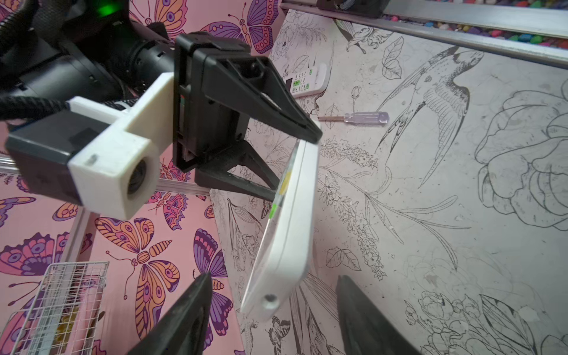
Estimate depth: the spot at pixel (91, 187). 8.6cm.
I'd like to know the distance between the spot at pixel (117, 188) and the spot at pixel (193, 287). 5.2cm.
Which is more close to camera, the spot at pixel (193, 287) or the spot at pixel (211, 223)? The spot at pixel (193, 287).
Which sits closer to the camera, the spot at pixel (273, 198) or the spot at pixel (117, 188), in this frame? The spot at pixel (117, 188).
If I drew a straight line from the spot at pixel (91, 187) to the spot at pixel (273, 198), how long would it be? 11.0cm.
